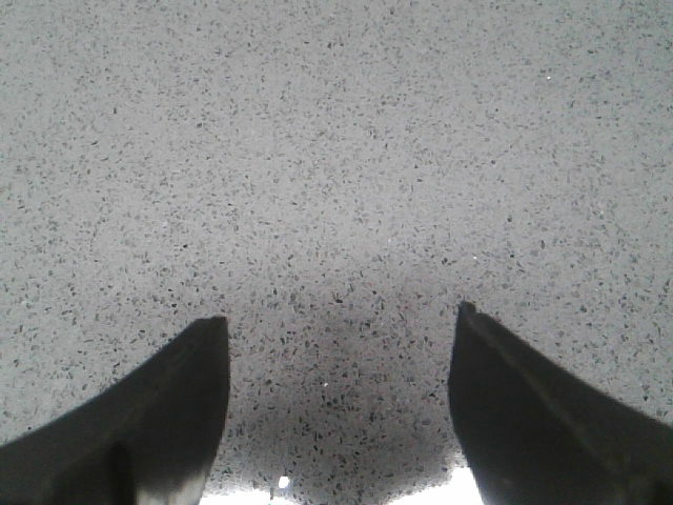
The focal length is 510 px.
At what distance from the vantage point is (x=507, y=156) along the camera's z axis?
0.910 ft

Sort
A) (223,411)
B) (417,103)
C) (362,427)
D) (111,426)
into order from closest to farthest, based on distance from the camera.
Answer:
(111,426) → (223,411) → (362,427) → (417,103)

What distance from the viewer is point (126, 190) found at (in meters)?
0.274

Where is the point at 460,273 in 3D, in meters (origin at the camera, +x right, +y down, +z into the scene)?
(0.061, 0.022, 0.256)

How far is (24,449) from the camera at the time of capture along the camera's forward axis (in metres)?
0.067

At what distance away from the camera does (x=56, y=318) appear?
251mm

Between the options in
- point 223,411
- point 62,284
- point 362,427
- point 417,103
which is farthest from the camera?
point 417,103

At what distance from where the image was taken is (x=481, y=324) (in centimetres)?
10.7

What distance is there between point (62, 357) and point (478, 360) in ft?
0.706

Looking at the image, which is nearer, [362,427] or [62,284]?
[362,427]

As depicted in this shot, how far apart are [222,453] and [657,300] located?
21.6 centimetres

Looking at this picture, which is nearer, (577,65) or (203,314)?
(203,314)

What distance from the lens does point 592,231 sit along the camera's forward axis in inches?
10.33

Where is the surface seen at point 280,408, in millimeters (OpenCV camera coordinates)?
(-26, 82, 236)

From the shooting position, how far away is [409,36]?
30.5 centimetres

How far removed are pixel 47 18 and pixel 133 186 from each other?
5.09 inches

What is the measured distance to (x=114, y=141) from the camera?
28.4 centimetres

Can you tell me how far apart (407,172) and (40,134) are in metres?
0.202

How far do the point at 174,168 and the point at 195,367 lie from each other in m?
0.200

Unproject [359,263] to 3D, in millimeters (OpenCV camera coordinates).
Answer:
(11, 17, 259)

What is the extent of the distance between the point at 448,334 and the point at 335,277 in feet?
0.198

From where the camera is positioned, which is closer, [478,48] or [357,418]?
[357,418]

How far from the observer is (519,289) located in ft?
0.830
